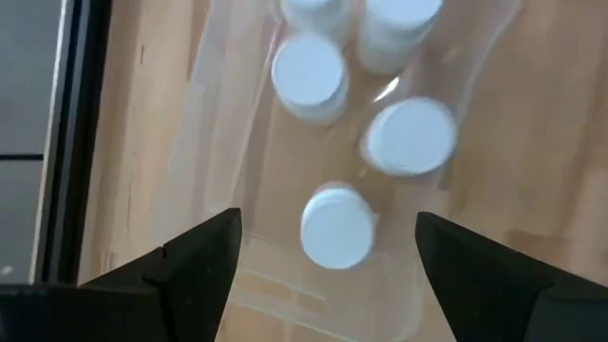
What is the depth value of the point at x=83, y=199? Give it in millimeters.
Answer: approximately 252 mm
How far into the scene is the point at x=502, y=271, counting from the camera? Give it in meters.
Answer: approximately 0.066 m
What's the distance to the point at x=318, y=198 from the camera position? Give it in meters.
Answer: approximately 0.163 m
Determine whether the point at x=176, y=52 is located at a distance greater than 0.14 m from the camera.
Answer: yes
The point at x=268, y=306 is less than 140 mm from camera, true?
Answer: no
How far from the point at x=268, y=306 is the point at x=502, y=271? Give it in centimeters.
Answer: approximately 20.5 cm
